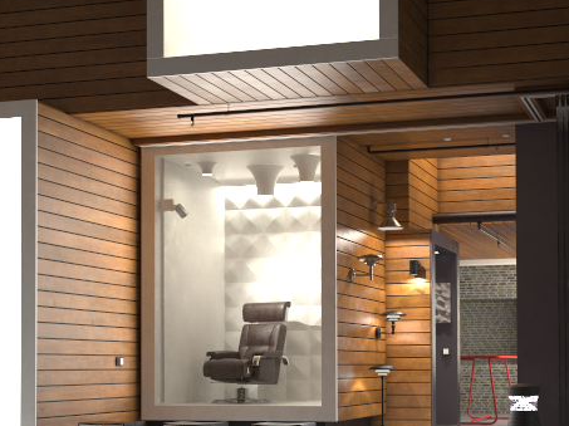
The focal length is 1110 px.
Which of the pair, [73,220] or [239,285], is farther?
[239,285]

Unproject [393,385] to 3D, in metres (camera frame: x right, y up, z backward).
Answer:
(1.17, -1.85, -11.85)

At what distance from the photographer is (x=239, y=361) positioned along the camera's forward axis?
11.3 meters

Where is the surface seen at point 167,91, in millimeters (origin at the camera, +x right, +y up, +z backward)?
(-985, 1027, -9851)

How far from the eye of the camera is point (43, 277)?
963 centimetres

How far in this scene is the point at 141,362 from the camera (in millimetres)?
11102

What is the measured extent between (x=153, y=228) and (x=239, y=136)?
1.28m

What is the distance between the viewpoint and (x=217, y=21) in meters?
9.83

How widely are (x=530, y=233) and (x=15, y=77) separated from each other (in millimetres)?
4816

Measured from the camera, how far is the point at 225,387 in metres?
12.5

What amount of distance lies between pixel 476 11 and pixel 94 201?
3.90 metres

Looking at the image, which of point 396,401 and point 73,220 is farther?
point 396,401

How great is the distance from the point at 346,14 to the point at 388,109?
1.02 m

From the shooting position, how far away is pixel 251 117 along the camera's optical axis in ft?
33.4

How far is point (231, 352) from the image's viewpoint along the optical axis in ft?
38.9

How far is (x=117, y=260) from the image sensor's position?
1081cm

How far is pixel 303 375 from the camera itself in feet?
39.9

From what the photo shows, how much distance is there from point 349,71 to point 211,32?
1643 mm

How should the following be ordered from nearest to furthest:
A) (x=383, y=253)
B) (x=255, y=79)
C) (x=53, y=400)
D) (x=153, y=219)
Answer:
(x=255, y=79) < (x=53, y=400) < (x=153, y=219) < (x=383, y=253)

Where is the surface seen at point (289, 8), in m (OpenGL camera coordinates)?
(0.06, 1.84, -10.41)

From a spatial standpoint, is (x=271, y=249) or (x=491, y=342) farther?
(x=491, y=342)

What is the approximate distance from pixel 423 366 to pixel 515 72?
4058mm

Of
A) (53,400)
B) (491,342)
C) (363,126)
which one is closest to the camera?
(53,400)
